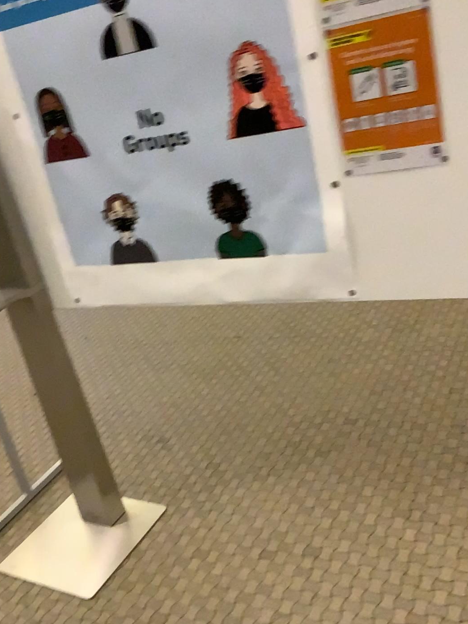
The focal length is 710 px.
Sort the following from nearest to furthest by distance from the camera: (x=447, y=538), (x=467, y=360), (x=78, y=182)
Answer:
(x=78, y=182), (x=447, y=538), (x=467, y=360)

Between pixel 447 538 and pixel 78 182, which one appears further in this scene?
pixel 447 538

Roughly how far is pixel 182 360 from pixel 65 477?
1071 millimetres

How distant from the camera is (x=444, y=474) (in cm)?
218

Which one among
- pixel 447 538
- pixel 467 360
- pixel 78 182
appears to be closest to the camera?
pixel 78 182

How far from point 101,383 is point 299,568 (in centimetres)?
158

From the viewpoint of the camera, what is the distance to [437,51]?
132cm

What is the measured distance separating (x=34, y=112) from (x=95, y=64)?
23 centimetres

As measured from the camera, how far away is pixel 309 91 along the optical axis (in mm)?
1449

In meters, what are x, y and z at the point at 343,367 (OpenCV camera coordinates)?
(0.44, 0.22, 2.92)

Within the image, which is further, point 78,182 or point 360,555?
point 360,555

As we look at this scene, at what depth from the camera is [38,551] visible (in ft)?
7.43

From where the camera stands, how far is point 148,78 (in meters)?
1.59

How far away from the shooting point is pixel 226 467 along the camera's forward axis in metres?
2.46

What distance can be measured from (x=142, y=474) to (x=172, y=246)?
1.08 metres

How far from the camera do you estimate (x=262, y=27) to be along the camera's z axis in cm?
143

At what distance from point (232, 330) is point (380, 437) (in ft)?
4.13

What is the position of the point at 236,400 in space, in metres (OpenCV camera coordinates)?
(0.01, 0.36, 2.88)

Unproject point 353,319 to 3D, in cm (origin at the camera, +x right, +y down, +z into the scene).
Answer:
(55, 4, 332)

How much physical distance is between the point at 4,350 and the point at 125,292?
228 cm

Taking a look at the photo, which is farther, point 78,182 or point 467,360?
point 467,360

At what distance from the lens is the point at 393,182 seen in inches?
57.8

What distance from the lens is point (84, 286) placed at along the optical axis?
1.93 metres
